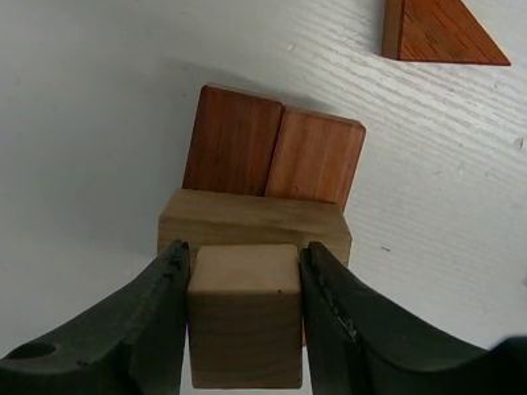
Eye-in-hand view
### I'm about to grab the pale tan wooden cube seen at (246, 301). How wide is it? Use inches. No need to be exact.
1in

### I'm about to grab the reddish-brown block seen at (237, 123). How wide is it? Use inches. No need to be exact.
1in

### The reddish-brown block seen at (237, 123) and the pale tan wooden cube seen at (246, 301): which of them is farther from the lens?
the reddish-brown block

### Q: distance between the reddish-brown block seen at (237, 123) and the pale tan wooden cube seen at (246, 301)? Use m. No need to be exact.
0.07m

